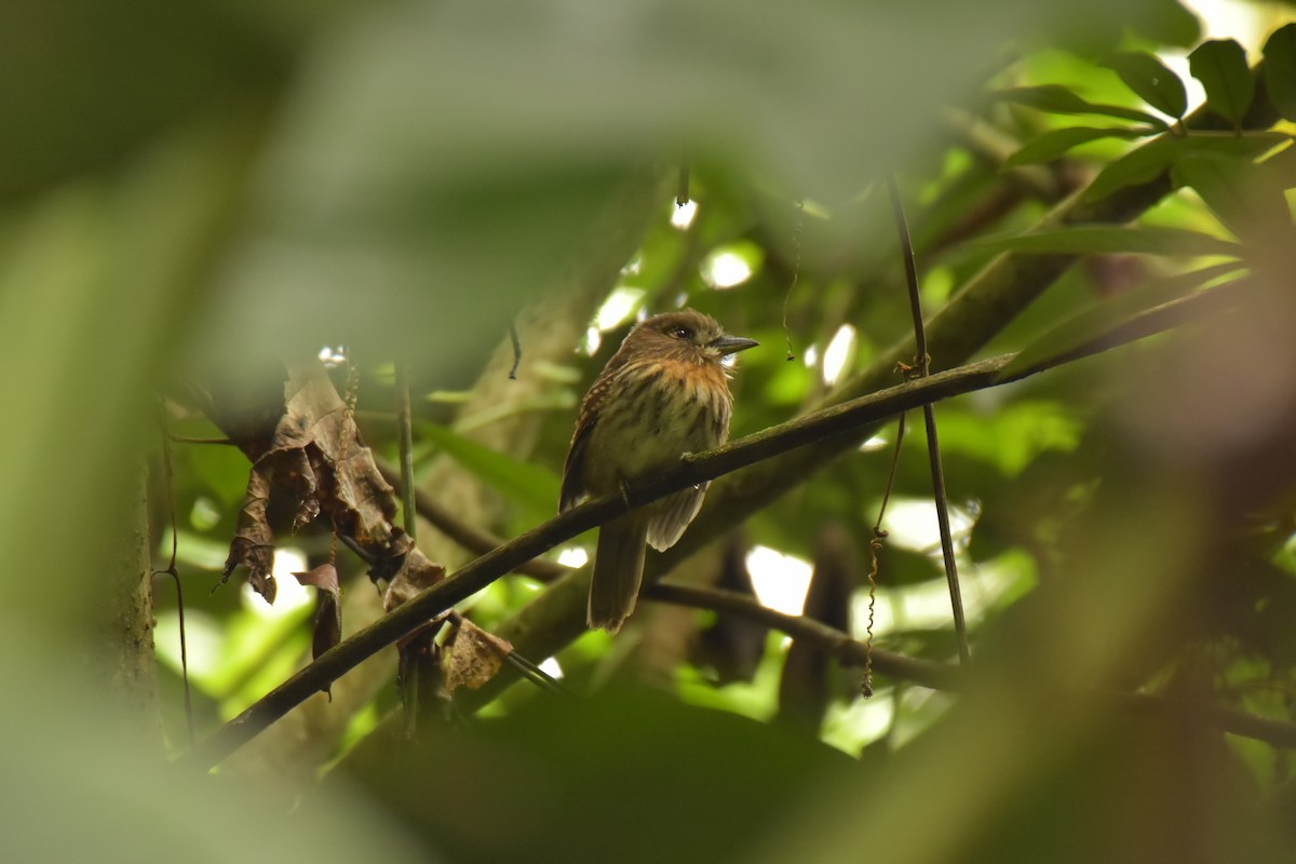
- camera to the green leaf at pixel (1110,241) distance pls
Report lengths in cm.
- Approximately 94.0cm.
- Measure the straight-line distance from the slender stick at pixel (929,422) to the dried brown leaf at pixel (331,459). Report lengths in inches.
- Estimated: 13.0in.
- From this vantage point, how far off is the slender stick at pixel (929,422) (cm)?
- The slender stick at pixel (929,422) sits about 106.3cm away.
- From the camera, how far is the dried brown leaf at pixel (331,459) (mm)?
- That's 1117mm.
